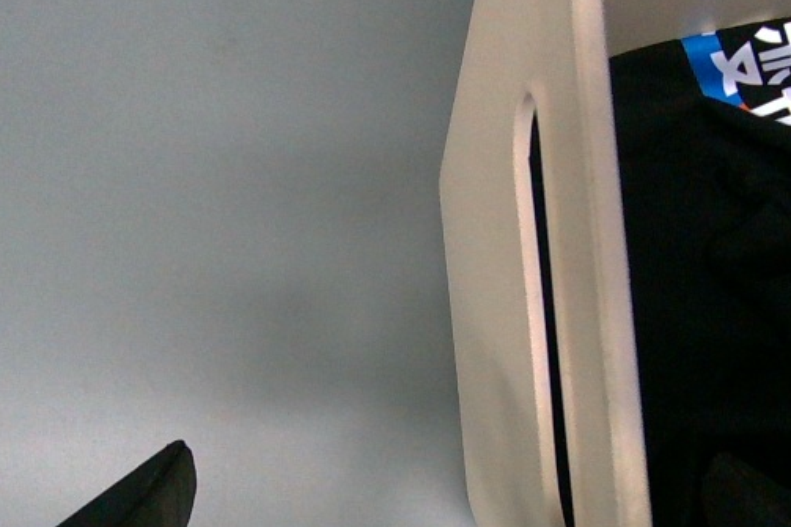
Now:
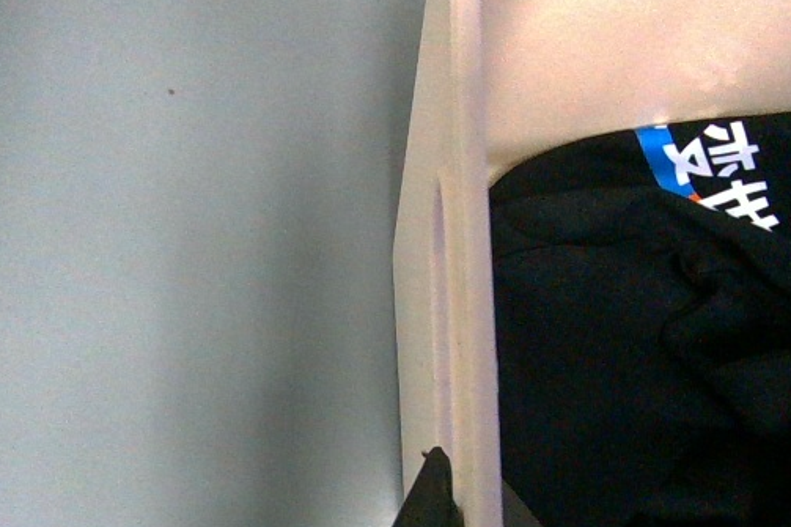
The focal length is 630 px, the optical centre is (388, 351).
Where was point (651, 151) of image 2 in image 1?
[698, 61]
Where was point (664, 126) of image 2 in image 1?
[712, 33]
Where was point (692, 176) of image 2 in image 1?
[740, 86]
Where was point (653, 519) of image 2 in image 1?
[699, 437]
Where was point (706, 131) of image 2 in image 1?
[758, 35]
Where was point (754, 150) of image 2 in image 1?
out of view
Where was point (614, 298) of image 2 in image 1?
[658, 214]
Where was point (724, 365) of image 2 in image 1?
[772, 280]
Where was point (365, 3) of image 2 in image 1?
out of view
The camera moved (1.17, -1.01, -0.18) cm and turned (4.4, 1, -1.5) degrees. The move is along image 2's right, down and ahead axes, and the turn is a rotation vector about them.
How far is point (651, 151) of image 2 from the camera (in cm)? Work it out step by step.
Match in image 1: (698, 61)
Lens distortion: small
Without the rotation = (698, 61) rotated by (-4.4, -1, 1.5) degrees = (682, 127)
Disparity in x = 682 - 651 = 31 px
Pixels from centre = 682 - 388 = 294 px
Depth = (focal length · move right - pixels from centre · move ahead) / disparity = (630 · 1.17 - 294 · (-0.18)) / 31 = (737.1 - (-52.92)) / 31 = 790.02 / 31 = 25.5 cm
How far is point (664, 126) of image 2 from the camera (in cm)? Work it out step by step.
Match in image 1: (712, 33)
Lens distortion: small
Without the rotation = (712, 33) rotated by (-4.4, -1, 1.5) degrees = (695, 102)
Disparity in x = 695 - 664 = 31 px
Pixels from centre = 695 - 388 = 307 px
Depth = (focal length · move right - pixels from centre · move ahead) / disparity = (630 · 1.17 - 307 · (-0.18)) / 31 = (737.1 - (-55.26)) / 31 = 792.36 / 31 = 25.6 cm
